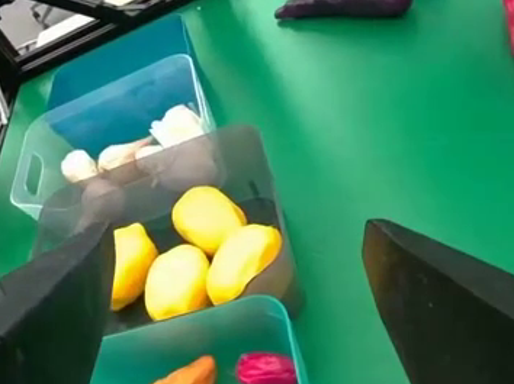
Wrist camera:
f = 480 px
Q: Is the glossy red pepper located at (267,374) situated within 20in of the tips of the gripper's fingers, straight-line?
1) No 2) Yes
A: 2
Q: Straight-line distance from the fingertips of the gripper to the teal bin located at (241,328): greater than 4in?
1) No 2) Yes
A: 2
